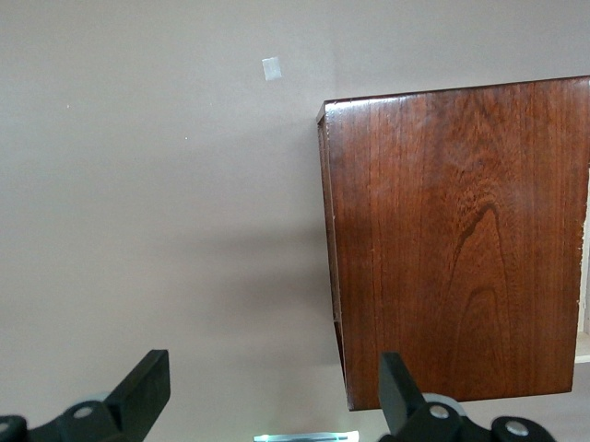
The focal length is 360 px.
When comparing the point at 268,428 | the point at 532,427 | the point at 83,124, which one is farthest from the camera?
the point at 268,428

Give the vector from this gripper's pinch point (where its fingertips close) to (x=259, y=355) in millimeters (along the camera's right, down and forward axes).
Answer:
(-57, 167, 459)

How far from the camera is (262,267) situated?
0.587 meters

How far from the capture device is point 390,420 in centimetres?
13.0

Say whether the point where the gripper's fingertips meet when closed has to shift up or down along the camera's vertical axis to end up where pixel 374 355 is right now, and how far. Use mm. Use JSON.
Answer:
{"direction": "down", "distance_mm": 81}

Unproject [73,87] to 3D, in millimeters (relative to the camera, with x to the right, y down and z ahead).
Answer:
(-334, -204, 527)

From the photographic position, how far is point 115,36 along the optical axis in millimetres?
511

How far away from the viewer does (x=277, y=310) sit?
60.4 cm

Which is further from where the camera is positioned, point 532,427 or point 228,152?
point 228,152

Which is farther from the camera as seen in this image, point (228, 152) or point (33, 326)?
point (33, 326)

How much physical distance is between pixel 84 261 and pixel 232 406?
14.31 inches

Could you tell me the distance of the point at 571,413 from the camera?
2.103 ft

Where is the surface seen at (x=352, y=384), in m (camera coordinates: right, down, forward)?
(0.061, 0.178, 0.397)

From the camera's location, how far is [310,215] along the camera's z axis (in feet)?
1.862

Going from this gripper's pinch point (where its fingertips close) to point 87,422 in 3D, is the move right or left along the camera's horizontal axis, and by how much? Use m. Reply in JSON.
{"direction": "left", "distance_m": 0.050}

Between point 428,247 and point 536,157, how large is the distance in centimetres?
13.4

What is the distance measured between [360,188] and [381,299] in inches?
4.73

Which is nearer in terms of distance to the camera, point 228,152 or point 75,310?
point 228,152

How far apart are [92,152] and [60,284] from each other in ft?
0.769

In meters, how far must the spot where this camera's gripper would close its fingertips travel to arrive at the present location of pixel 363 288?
0.223

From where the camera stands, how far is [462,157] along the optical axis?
344 mm

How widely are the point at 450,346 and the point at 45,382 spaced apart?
2.250 feet

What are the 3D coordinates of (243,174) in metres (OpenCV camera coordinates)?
(-0.084, -0.078, 0.554)

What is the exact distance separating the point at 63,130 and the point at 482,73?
634 mm

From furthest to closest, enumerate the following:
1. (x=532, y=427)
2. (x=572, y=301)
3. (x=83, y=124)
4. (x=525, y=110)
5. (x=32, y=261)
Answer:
1. (x=32, y=261)
2. (x=83, y=124)
3. (x=572, y=301)
4. (x=525, y=110)
5. (x=532, y=427)

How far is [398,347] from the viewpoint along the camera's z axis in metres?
0.388

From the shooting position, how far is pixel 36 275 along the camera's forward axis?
59.3 centimetres
